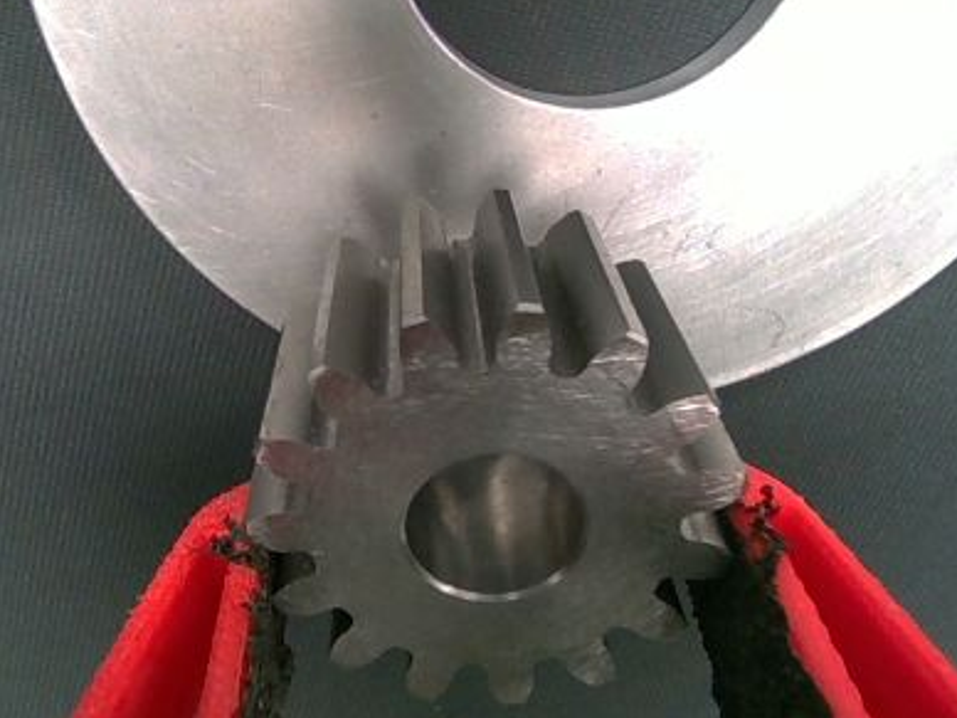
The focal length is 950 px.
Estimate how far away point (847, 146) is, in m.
0.118
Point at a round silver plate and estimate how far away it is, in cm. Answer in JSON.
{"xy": [240, 124], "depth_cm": 11.6}
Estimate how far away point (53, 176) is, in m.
0.125
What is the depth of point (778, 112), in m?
0.116
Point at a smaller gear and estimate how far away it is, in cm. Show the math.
Pixel: (494, 484)
Opposite edges: (378, 256), (582, 678)
Span in the image = √((582 − 378)² + (678 − 256)²) = 469 px
Actual span ≈ 4.4 cm
Depth = focal length × actual span / span in the image = 950 × 4.4 / 469 = 8.9 cm
